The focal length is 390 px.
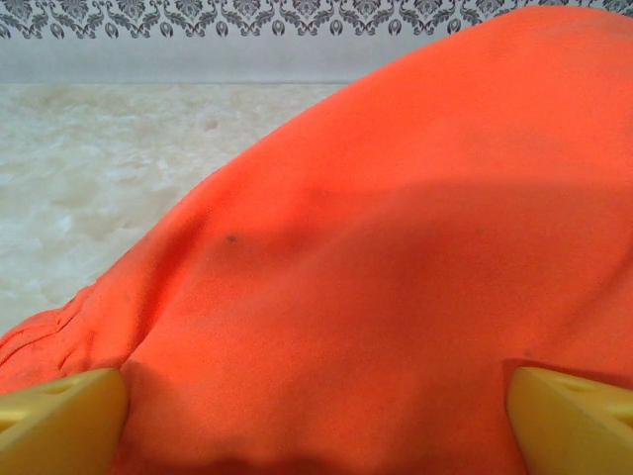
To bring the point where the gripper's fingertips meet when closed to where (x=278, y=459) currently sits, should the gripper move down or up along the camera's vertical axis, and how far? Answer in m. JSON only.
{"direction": "down", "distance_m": 0.018}

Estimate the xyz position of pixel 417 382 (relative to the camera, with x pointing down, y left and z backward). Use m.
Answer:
(0.037, -0.026, -0.101)

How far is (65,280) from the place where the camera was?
0.23 meters

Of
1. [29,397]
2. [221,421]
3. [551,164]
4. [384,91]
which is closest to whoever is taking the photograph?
[29,397]

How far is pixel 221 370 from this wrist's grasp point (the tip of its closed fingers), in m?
0.03

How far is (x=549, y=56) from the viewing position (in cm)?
14.8

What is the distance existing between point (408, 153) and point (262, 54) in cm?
34.1

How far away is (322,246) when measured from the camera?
123mm

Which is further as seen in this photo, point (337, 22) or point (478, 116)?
point (337, 22)

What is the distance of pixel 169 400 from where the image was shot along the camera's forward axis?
9.9 centimetres

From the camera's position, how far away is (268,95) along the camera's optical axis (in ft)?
1.27

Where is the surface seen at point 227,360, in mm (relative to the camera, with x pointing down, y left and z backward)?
(32, 24, -103)

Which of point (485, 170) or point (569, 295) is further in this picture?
point (485, 170)

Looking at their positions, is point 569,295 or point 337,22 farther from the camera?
point 337,22

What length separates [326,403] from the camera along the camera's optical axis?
9.9 cm

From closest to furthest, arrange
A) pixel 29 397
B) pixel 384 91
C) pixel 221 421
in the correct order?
pixel 29 397 → pixel 221 421 → pixel 384 91

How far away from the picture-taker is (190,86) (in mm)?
403

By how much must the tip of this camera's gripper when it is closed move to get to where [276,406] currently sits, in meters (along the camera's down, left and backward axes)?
(0.006, 0.011, -0.005)

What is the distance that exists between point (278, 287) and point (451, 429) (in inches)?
2.34

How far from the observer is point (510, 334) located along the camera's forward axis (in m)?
0.10

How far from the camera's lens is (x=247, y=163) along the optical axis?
0.14m

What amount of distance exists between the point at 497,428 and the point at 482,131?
0.317 feet

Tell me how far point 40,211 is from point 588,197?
32.1cm

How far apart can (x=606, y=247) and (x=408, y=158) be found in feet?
0.21

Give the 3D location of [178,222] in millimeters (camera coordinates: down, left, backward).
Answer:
(-6, 46, -128)

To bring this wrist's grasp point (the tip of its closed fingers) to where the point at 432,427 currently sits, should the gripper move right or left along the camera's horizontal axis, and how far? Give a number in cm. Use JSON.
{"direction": "right", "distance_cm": 2.9}
